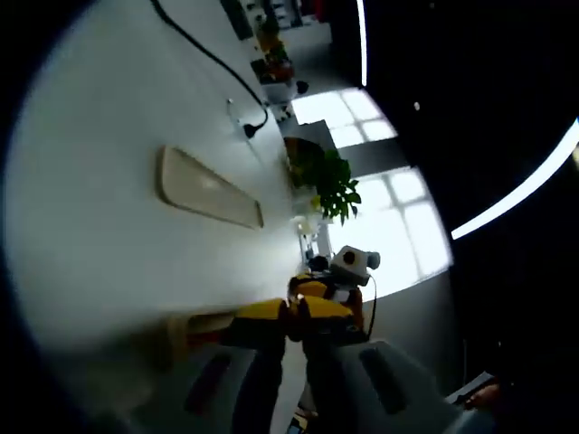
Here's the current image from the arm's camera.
The depth of pixel (x=407, y=160) is 272.6 cm.
The depth of pixel (x=387, y=252) is 241.3 cm.
The depth of pixel (x=137, y=170) is 9.7 cm.
The depth of pixel (x=318, y=266) is 87.6 cm.
The depth of pixel (x=256, y=180) is 40.0 cm.
The depth of pixel (x=281, y=87) is 221.9 cm.
As the crow flies, pixel (x=281, y=87) to pixel (x=137, y=170) is 275.7 cm.
In the real scene, pixel (x=256, y=180) and pixel (x=387, y=252) are separated by 252.3 cm, point to point.
